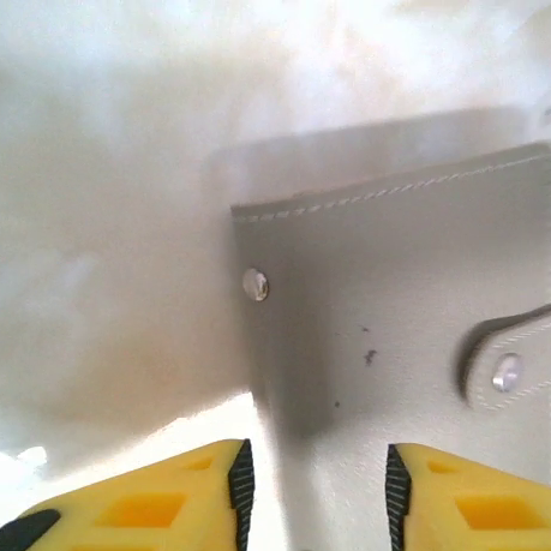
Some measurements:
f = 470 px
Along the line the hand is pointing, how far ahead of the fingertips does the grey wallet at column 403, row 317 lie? The grey wallet: 0.9 inches.
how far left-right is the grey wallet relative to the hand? It's 0.7 inches right.
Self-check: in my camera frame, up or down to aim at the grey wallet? I'd say up.
